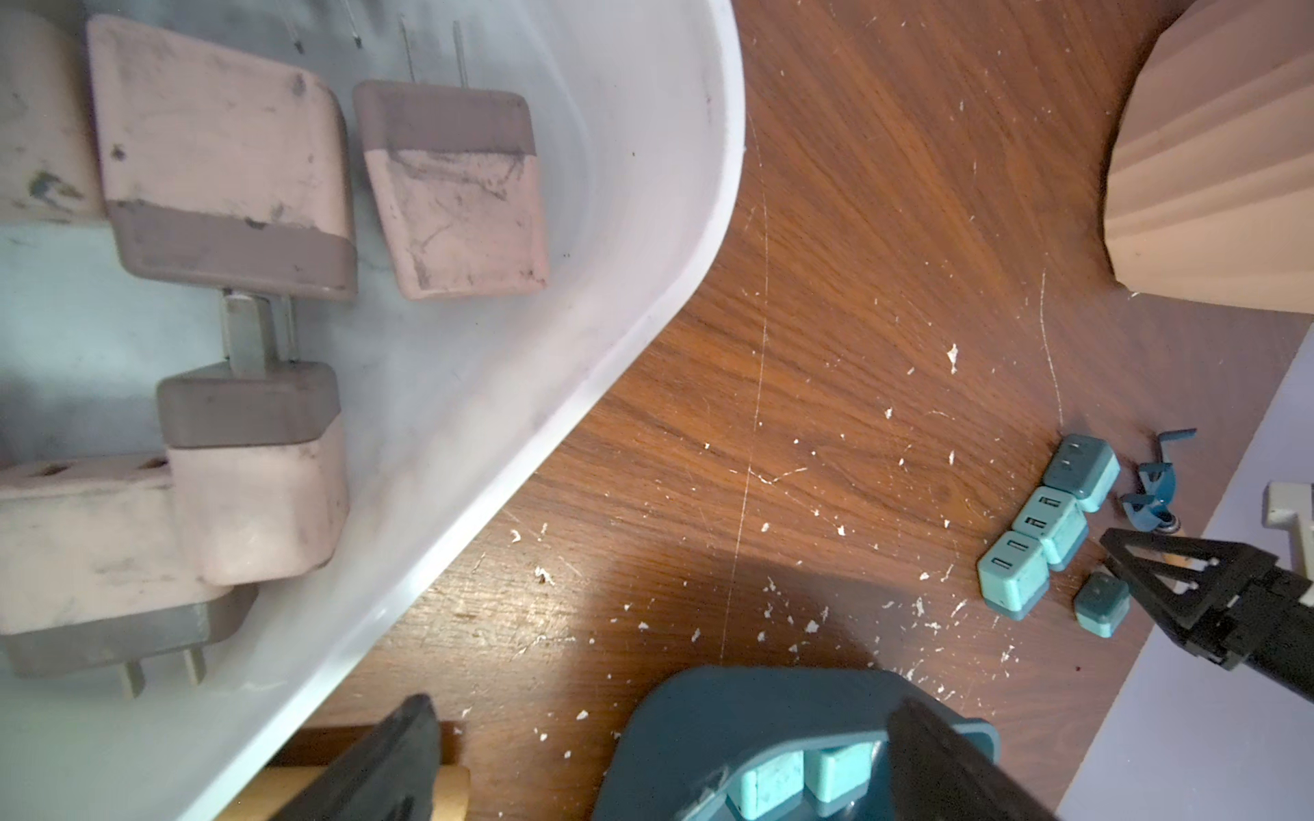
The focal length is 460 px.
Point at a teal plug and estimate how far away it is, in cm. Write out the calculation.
Position in the image: (1010, 568)
Endpoints: (988, 551), (1040, 598)
Size in the image = √((1040 - 988)² + (598 - 551)²) = 70 px
Actual size ≈ 4.8 cm
Distance from the camera = focal length · actual size / size in the image = 460 · 4.8 / 70 = 31.5 cm
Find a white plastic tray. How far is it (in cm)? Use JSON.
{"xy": [467, 380], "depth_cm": 15.0}
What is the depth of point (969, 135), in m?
0.228
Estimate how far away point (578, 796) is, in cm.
22.3
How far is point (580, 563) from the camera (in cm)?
19.3
